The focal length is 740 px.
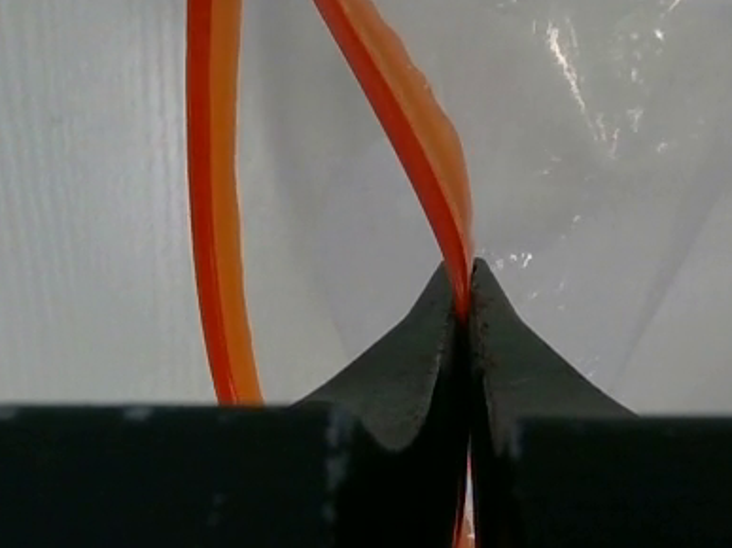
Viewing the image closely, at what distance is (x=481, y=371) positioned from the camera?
9.9 cm

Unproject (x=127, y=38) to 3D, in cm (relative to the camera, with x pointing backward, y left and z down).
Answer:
(-25.3, 8.1, -8.1)

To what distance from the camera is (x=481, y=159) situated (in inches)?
10.57

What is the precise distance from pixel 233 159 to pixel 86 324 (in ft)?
0.281

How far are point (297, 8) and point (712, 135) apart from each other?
168mm

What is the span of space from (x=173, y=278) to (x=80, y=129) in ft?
0.209

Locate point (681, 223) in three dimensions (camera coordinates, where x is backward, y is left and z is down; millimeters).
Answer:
(-290, -132, -21)

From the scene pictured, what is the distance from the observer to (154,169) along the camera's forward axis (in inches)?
10.68

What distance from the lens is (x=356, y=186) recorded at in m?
0.281

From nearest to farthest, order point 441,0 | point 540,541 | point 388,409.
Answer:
point 540,541
point 388,409
point 441,0

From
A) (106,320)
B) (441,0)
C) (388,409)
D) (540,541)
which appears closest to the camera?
(540,541)

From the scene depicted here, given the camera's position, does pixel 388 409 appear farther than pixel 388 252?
No

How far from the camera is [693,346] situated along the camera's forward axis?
322mm

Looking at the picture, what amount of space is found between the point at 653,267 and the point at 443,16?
0.452ft

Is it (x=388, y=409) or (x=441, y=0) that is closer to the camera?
(x=388, y=409)

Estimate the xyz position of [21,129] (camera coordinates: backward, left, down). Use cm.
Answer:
(-26.1, 11.7, -5.0)

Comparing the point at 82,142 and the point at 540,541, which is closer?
the point at 540,541

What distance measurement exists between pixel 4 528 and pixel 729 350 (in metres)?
0.348

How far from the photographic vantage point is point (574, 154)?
10.52 inches

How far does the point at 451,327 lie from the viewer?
0.120 metres

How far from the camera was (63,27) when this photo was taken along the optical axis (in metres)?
0.249

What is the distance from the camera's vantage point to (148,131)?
0.266 metres

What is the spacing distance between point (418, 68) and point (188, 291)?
0.404 ft
